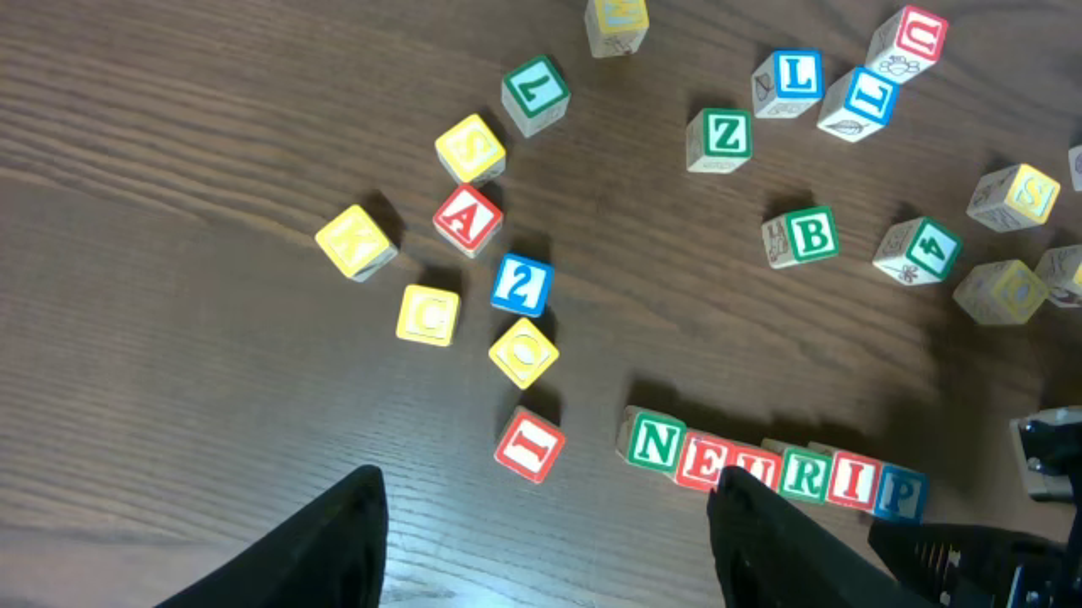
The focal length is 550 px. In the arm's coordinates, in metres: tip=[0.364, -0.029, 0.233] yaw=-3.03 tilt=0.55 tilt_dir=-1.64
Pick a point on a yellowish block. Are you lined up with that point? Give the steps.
Yellowish block: pixel (470, 151)
Where the gripper would land: (498, 394)
Offset right in the image ≈ -0.019 m
Offset up in the image ≈ 0.139 m
Image right, in the arm's axes = (cos(yaw), sin(yaw)) = (cos(-3.03), sin(-3.03)) = (-0.994, -0.111)
Image up, in the arm's axes = (-sin(yaw), cos(yaw)) = (0.111, -0.994)
Move = offset right * image right + offset up * image up = -0.019 * (-0.994, -0.111) + 0.139 * (0.111, -0.994) = (0.034, -0.136) m
New position = tip + move = (0.364, -0.029) + (0.034, -0.136) = (0.398, -0.165) m
Length of the move = sqrt(0.034^2 + (-0.136)^2) = 0.140 m
Lined up (within 0.02 m)? 0.140 >= 0.02, so no
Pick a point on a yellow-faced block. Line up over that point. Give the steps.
Yellow-faced block: pixel (524, 353)
Where the gripper would land: (498, 394)
Offset right in the image ≈ 0.013 m
Offset up in the image ≈ 0.025 m
Image right, in the arm's axes = (cos(yaw), sin(yaw)) = (cos(-3.03), sin(-3.03)) = (-0.994, -0.111)
Image up, in the arm's axes = (-sin(yaw), cos(yaw)) = (0.111, -0.994)
Move = offset right * image right + offset up * image up = 0.013 * (-0.994, -0.111) + 0.025 * (0.111, -0.994) = (-0.010, -0.026) m
New position = tip + move = (0.364, -0.029) + (-0.010, -0.026) = (0.354, -0.055) m
Length of the move = sqrt((-0.010)^2 + (-0.026)^2) = 0.028 m
Lined up to begin with (within 0.02 m)? 0.028 >= 0.02, so no
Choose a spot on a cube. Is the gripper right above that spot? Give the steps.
Cube: pixel (918, 252)
Where the gripper would land: (498, 394)
Offset right in the image ≈ 0.252 m
Offset up in the image ≈ 0.087 m
Image right, in the arm's axes = (cos(yaw), sin(yaw)) = (cos(-3.03), sin(-3.03)) = (-0.994, -0.111)
Image up, in the arm's axes = (-sin(yaw), cos(yaw)) = (0.111, -0.994)
Move = offset right * image right + offset up * image up = 0.252 * (-0.994, -0.111) + 0.087 * (0.111, -0.994) = (-0.241, -0.114) m
New position = tip + move = (0.364, -0.029) + (-0.241, -0.114) = (0.123, -0.143) m
Length of the move = sqrt((-0.241)^2 + (-0.114)^2) = 0.267 m
Lined up (within 0.02 m)? 0.267 >= 0.02, so no
